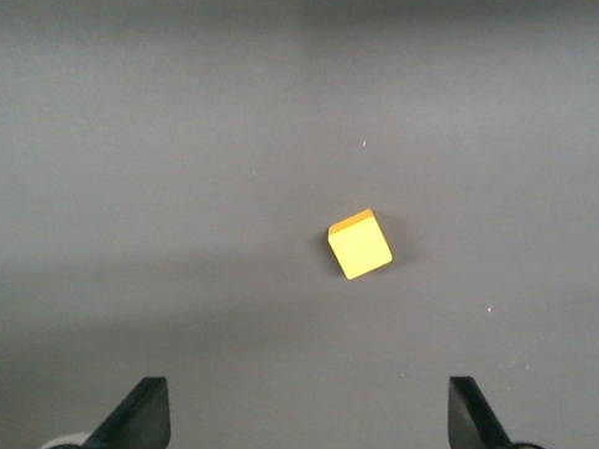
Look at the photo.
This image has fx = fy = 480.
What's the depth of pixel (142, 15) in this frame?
Around 49.4 centimeters.
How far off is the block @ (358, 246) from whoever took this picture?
Around 47.6 centimeters.
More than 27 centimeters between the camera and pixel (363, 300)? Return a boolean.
True
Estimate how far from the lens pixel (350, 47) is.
Around 48.4 centimeters.
